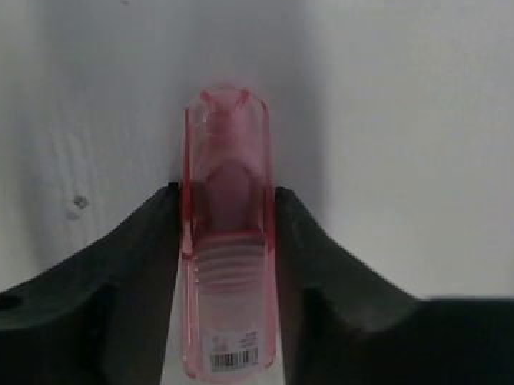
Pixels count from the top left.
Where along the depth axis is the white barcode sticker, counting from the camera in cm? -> 15.1
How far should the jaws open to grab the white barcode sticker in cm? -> 1.5
